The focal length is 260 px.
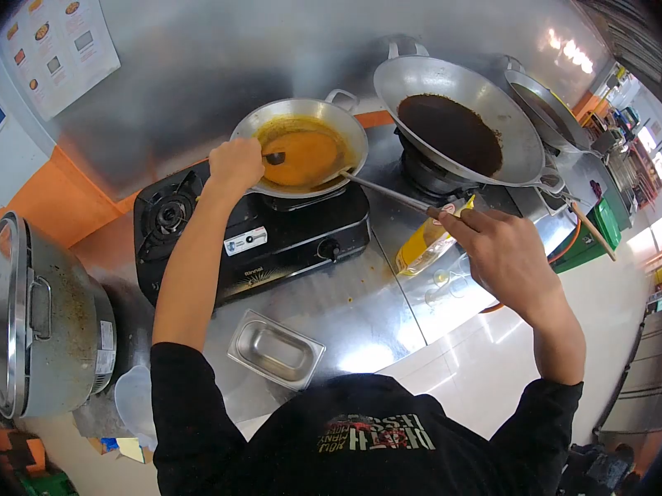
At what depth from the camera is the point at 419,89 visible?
24.69 inches

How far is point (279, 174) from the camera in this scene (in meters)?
0.53

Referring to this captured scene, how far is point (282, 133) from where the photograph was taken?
1.880 ft

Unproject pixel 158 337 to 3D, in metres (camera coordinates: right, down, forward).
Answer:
(-0.193, 0.101, 0.225)

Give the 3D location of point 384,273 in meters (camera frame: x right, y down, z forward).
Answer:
(0.134, 0.065, 0.629)

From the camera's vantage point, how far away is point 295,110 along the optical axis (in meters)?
0.56

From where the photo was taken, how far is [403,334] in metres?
0.57

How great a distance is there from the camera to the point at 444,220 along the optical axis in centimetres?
26.8

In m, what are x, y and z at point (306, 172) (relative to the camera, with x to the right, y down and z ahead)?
(-0.053, -0.163, 0.536)

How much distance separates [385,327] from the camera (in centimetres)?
57.5

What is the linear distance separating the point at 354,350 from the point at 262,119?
0.59 m

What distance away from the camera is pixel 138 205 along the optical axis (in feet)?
1.68

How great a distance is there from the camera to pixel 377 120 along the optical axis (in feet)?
3.02
